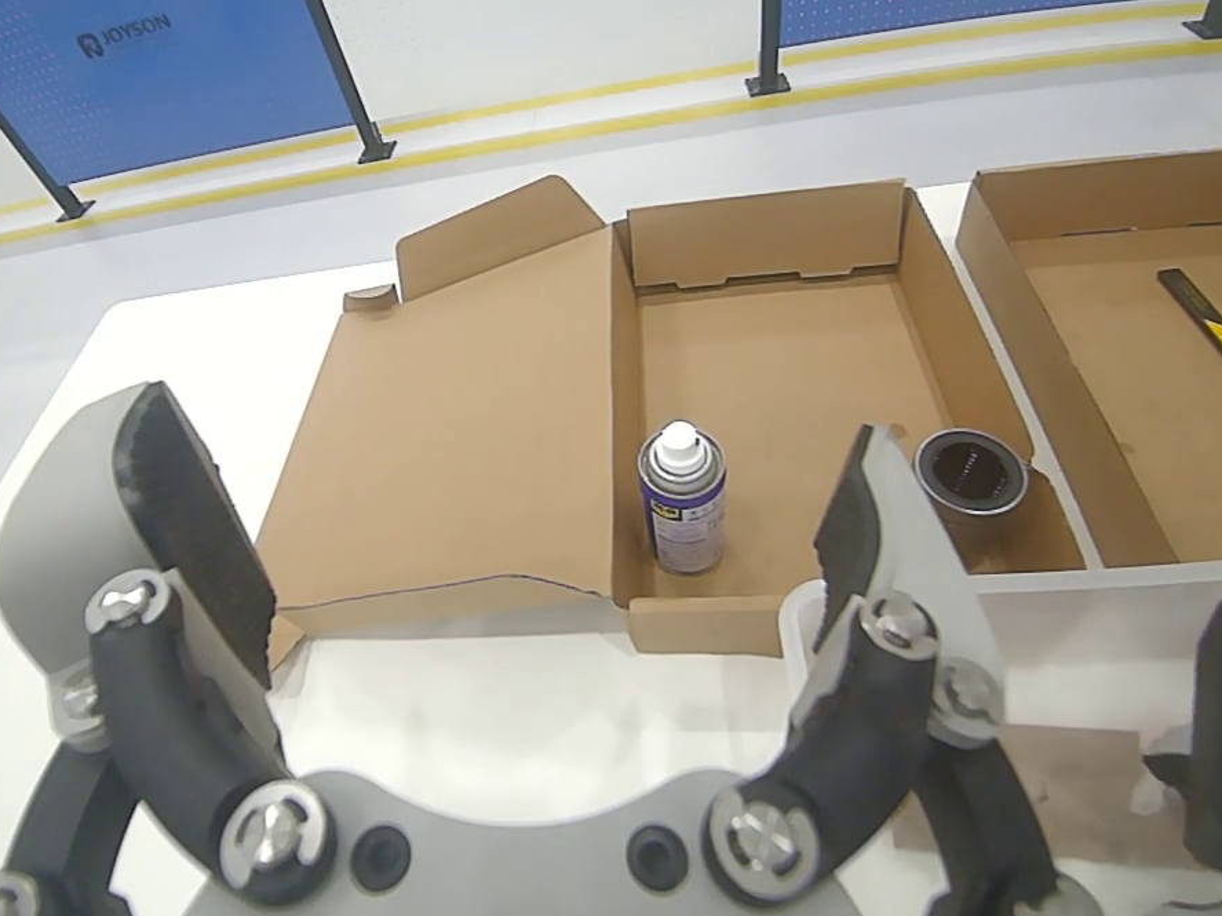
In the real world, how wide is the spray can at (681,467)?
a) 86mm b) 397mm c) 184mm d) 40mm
d

